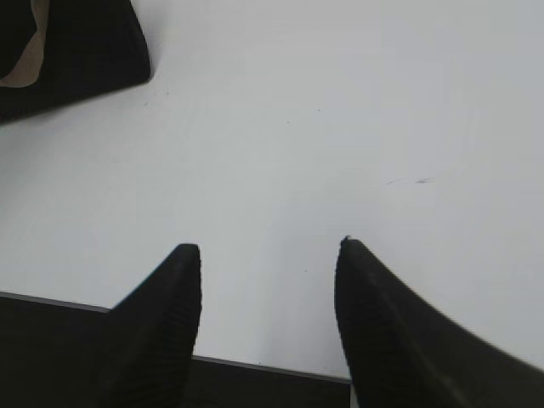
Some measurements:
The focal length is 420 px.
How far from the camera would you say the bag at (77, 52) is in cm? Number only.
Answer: 41.1
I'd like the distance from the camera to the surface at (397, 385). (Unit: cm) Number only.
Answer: 7.4
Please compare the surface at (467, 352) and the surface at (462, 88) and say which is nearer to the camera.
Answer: surface at (467, 352)
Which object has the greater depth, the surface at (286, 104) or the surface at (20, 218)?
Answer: surface at (286, 104)
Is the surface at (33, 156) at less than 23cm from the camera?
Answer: Nope
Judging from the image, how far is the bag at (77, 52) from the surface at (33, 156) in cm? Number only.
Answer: 11.1
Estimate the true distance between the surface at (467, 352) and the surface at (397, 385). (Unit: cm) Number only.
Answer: 1.4
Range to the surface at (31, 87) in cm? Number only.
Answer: 41.6
